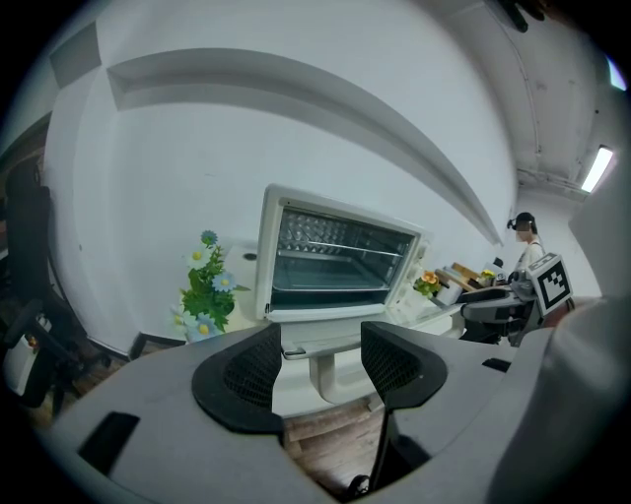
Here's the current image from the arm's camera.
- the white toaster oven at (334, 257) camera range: 20.7 in
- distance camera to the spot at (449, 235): 44.4 in
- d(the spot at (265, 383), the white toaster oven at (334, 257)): 18.6 in
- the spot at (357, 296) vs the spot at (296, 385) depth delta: 8.2 in
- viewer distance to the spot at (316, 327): 12.6 in
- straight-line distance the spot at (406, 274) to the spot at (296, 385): 13.7 in
